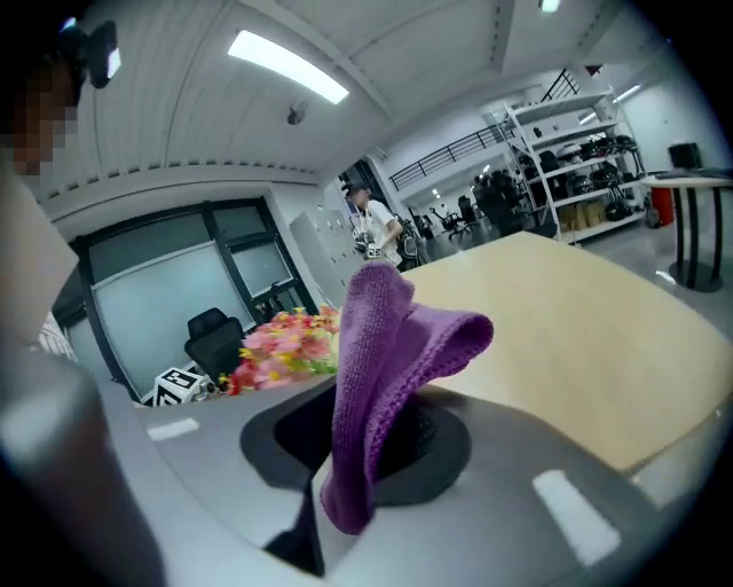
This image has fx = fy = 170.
Given the spot at pixel (x=243, y=150) and the spot at pixel (x=255, y=188), return the one closer to the camera.
1) the spot at pixel (x=243, y=150) 2) the spot at pixel (x=255, y=188)
1)
What's the depth of the spot at pixel (x=354, y=139) in this frame?
1) 5.1 m 2) 2.5 m
2)
What's the distance from my viewpoint to the spot at pixel (x=273, y=294)?
1) 4.6 m 2) 8.8 m 3) 1.3 m 4) 2.4 m
4)
camera-to-spot at pixel (x=489, y=310) minus camera-to-spot at pixel (x=376, y=396)?
1) 0.3 m 2) 0.1 m
1)
Give the depth of the spot at pixel (x=251, y=327) relative to the camera.
1) 2.1 m 2) 1.1 m
1)
